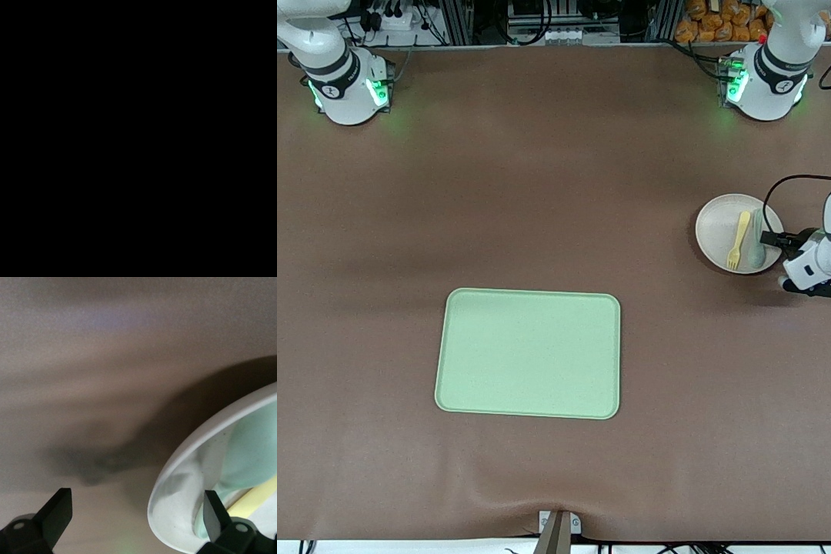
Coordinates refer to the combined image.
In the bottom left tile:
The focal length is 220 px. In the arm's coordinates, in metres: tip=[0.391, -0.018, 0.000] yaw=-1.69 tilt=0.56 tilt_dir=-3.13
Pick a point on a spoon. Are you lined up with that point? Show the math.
Spoon: pixel (260, 444)
Spot straight below the gripper: (137, 491)
Offset right in the image ~ 0.067 m
Offset up in the image ~ 0.065 m
Image right, in the arm's axes = (cos(yaw), sin(yaw)) = (cos(-1.69), sin(-1.69)) = (-0.119, -0.993)
Image up, in the arm's axes = (-sin(yaw), cos(yaw)) = (0.993, -0.119)
Move = offset right * image right + offset up * image up = 0.067 * (-0.119, -0.993) + 0.065 * (0.993, -0.119) = (0.057, -0.074) m
Target = tip + move = (0.391, -0.018) + (0.057, -0.074) = (0.448, -0.092) m
Length of the move = sqrt(0.057**2 + (-0.074)**2) = 0.093 m
Lined up (within 0.02 m)? 0.093 >= 0.02, so no
